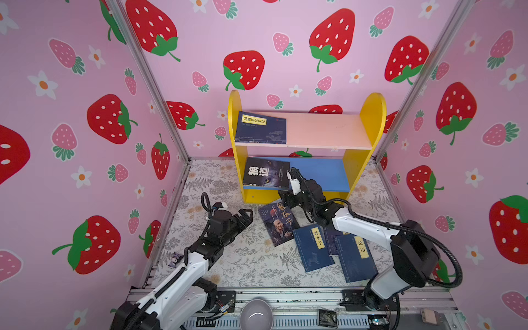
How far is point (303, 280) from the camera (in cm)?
80.6
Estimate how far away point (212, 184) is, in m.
1.117
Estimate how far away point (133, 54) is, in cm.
79.7
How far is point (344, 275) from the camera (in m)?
0.814
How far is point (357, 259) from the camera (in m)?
0.839
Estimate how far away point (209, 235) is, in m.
0.640
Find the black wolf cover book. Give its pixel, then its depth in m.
(258, 172), 0.941 m
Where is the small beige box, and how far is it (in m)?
(429, 316), 0.703 m
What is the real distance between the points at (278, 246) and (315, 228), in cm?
18.6
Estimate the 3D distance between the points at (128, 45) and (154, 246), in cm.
84.7
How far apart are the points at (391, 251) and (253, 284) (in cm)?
54.5
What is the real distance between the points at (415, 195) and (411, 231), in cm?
57.9
